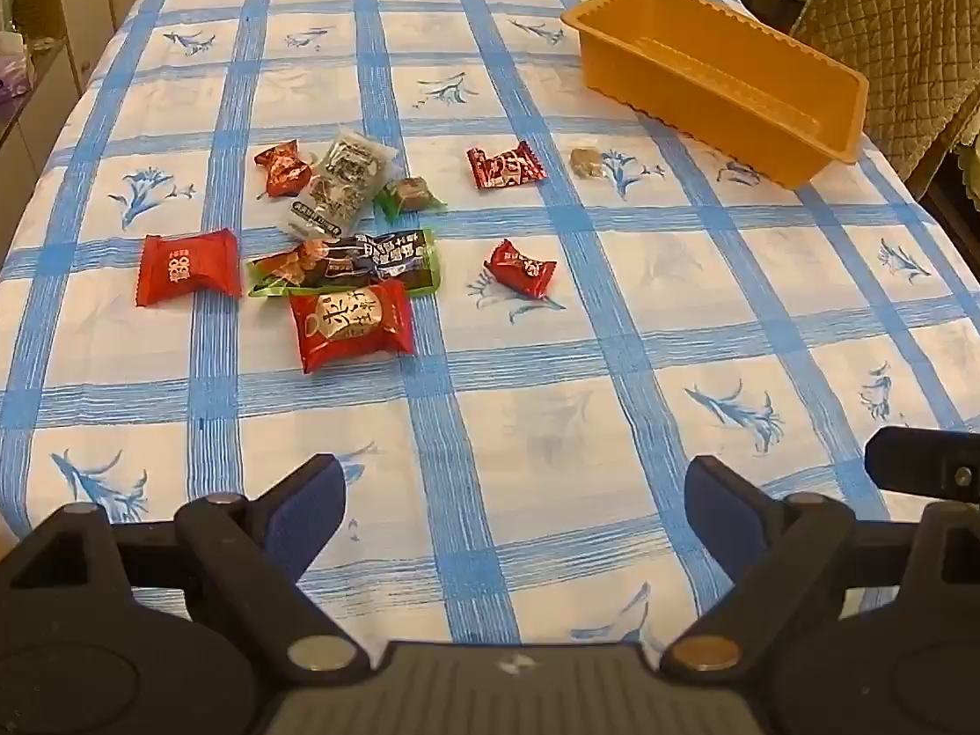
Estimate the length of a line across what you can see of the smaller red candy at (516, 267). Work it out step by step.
True span: about 3.8 cm
Edges: (491, 256), (548, 282)
Span in pixels = sqrt((548 - 491)^2 + (282 - 256)^2) = 63 px
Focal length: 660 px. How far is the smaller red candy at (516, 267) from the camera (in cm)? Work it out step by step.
Distance from the camera = focal length * true span / span in pixels = 660 * 3.8 / 63 = 39.8 cm
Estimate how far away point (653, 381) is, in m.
0.374
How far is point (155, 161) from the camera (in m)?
0.424
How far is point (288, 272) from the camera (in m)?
0.355
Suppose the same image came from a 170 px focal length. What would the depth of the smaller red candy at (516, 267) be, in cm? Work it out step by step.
Distance from the camera = focal length * true span / span in pixels = 170 * 3.8 / 63 = 10.3 cm
